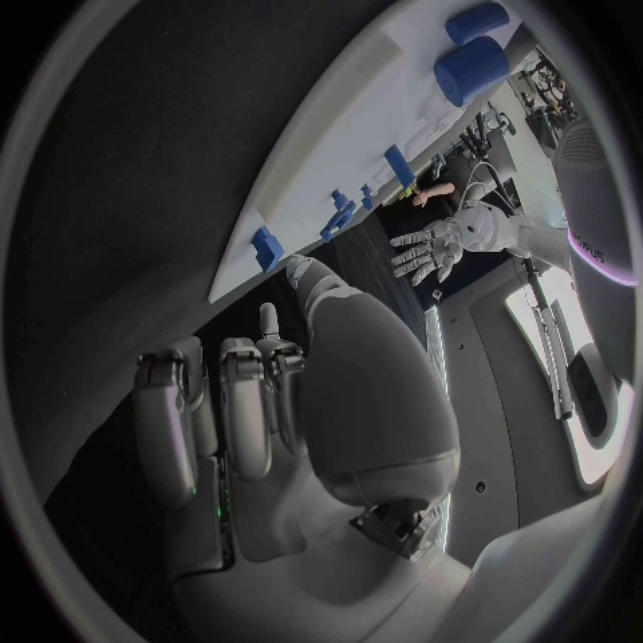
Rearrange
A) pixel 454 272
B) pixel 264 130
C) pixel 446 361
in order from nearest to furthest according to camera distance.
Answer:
pixel 264 130
pixel 446 361
pixel 454 272

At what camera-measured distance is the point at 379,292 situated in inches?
60.93

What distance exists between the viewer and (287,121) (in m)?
0.07

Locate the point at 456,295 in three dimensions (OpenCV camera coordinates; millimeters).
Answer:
(2342, -358, 2487)

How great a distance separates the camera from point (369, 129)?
0.278 feet

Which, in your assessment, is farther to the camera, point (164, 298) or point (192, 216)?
point (164, 298)

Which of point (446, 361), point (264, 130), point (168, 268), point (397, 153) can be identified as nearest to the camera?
point (264, 130)

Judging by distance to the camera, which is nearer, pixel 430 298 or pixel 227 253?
pixel 227 253

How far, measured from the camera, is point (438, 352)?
2.07 m

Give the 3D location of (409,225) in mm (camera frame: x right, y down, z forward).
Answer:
(1444, -1206, 2450)

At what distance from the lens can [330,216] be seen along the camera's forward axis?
27.0 centimetres

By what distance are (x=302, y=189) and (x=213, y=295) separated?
0.12 meters

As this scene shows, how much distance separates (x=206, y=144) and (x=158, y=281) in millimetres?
75

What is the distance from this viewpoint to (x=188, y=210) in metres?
0.07

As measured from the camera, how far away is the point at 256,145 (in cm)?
7.0

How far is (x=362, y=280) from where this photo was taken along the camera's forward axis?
1358mm

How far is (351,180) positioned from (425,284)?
10.124 ft

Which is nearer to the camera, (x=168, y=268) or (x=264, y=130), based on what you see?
(x=264, y=130)

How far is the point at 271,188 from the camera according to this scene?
0.297ft

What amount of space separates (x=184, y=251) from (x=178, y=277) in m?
0.02

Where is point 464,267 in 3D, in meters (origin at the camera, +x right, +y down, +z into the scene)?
(2.440, -0.727, 2.345)

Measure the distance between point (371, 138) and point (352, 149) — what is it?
19 millimetres
